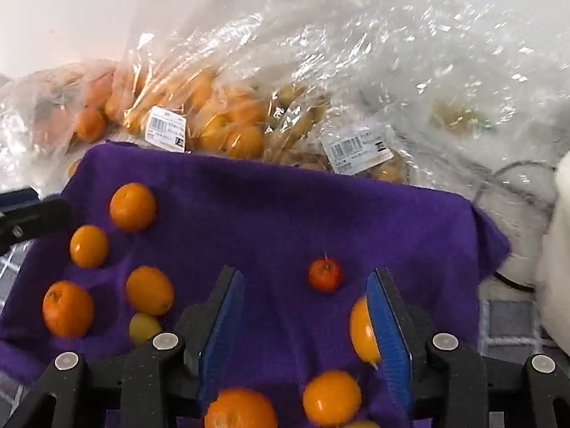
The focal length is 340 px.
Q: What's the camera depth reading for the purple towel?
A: 258 millimetres
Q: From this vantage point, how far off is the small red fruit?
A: 217 millimetres
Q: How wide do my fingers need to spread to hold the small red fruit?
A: 23 millimetres
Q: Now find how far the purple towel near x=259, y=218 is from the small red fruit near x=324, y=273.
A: 70 millimetres
